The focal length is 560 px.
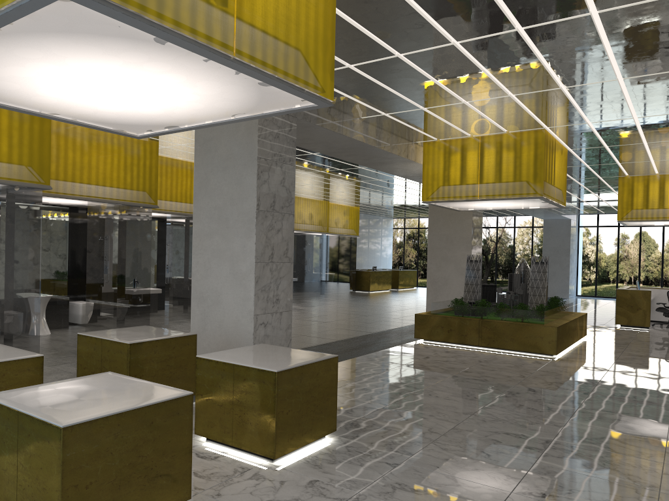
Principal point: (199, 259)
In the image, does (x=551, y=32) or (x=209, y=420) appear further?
(x=551, y=32)

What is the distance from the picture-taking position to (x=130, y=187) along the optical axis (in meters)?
16.4

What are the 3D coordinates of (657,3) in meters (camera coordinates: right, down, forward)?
(5.94, -3.31, 7.21)

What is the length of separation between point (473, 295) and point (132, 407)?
1579 centimetres

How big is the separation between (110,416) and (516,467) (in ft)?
17.1

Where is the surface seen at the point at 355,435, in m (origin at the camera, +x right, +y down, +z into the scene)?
(2.20, 2.49, 7.86)

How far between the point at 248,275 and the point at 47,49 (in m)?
6.83

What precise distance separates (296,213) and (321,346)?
17587mm

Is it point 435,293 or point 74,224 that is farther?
point 435,293

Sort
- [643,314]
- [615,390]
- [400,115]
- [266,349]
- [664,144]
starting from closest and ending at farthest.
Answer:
1. [266,349]
2. [615,390]
3. [400,115]
4. [664,144]
5. [643,314]

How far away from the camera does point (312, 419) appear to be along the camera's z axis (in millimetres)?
7231

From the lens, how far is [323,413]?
24.4 ft

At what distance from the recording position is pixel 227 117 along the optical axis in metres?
6.66

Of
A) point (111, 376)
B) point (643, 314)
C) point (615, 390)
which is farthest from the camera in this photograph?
point (643, 314)

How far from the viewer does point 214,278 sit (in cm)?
1122

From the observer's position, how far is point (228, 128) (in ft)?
36.1

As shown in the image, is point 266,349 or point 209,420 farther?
point 266,349

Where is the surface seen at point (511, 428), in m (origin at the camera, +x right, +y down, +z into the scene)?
(4.69, 2.55, 8.37)

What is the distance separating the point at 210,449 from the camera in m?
7.15

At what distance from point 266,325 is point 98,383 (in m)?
5.70

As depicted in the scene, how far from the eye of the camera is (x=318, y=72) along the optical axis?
224 inches

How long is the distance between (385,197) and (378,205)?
5.57 meters

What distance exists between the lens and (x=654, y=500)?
5962 mm
